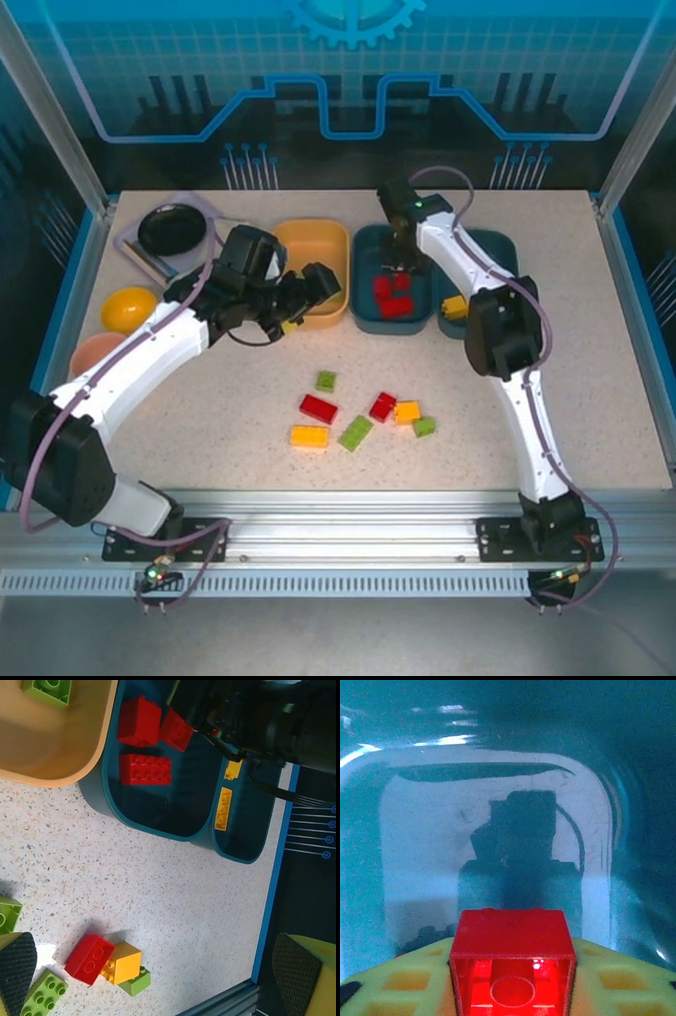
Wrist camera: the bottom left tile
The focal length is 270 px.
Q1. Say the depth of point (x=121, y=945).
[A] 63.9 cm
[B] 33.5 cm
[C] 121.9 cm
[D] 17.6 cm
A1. [B] 33.5 cm

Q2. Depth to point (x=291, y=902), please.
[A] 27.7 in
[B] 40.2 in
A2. [A] 27.7 in

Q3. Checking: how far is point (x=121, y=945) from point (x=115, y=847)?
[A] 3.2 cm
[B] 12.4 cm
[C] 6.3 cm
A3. [B] 12.4 cm

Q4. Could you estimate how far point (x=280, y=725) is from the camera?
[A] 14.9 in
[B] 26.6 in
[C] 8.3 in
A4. [C] 8.3 in

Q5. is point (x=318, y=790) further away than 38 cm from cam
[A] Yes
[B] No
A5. [A] Yes

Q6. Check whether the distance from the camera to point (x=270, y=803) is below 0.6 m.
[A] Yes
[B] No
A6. [A] Yes

